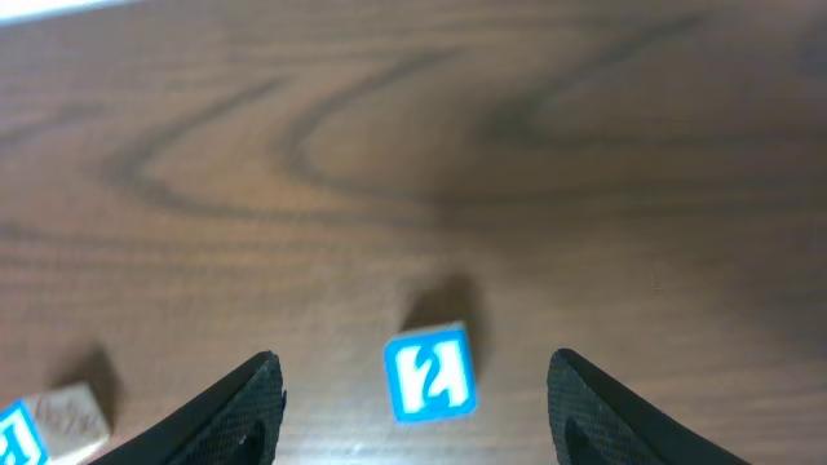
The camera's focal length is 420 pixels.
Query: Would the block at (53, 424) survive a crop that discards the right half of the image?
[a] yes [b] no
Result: [a] yes
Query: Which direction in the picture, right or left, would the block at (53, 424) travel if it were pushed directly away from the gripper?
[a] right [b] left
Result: [b] left
